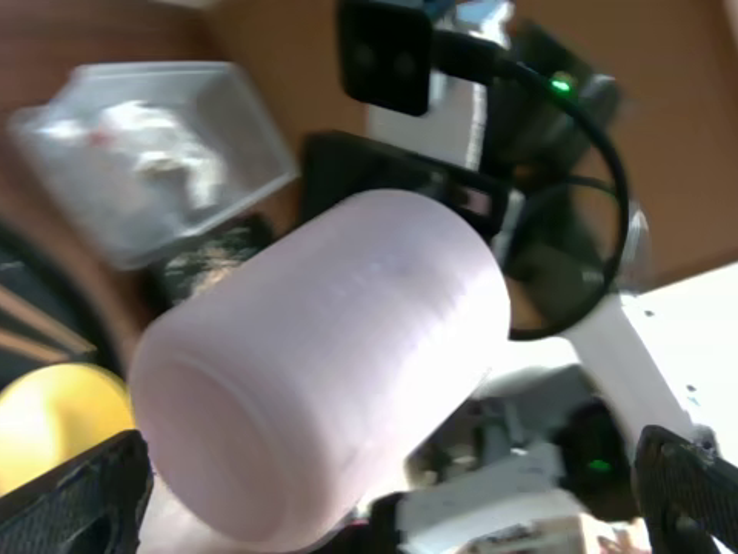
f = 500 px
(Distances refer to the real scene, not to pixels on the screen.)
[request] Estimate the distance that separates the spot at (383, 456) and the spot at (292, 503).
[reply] Roughly 2.2 cm.
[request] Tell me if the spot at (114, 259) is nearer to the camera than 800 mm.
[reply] yes
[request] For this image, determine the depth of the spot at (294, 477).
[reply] Roughly 9.6 cm from the viewpoint.
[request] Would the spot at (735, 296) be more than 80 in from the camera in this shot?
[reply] yes
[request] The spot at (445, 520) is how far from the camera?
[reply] It's about 51.0 cm away.
